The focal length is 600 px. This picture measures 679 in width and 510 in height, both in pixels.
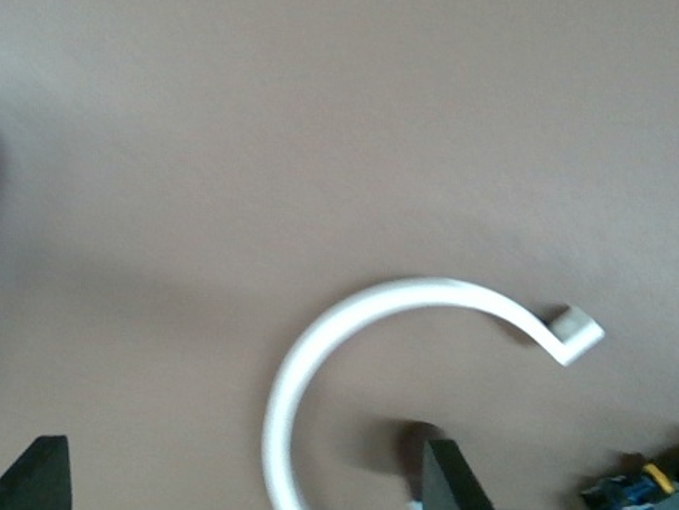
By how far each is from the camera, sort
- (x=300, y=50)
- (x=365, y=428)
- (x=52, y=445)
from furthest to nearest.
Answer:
(x=365, y=428)
(x=300, y=50)
(x=52, y=445)

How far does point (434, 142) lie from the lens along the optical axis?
0.299 metres

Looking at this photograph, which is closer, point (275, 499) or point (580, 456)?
point (275, 499)

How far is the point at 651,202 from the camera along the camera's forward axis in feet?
1.014

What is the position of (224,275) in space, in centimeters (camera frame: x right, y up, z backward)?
(-5.8, -1.0, -30.0)

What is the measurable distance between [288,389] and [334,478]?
6.4 cm

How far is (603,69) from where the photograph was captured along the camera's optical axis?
0.985 feet

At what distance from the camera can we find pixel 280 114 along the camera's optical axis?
11.53 inches

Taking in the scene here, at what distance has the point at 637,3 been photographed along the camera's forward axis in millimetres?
298

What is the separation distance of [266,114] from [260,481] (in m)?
0.187

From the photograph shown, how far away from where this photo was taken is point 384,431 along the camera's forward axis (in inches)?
12.31

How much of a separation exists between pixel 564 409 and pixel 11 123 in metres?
0.314

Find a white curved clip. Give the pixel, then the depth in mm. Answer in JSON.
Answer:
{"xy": [295, 392], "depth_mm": 285}

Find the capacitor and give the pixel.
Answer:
[417,443]

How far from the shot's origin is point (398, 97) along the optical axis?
0.295 meters

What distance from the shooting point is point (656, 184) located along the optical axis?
0.308 meters

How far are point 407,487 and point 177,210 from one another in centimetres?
18.4

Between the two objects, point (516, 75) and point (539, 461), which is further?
point (539, 461)

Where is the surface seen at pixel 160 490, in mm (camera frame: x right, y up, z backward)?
(-94, -123, -309)
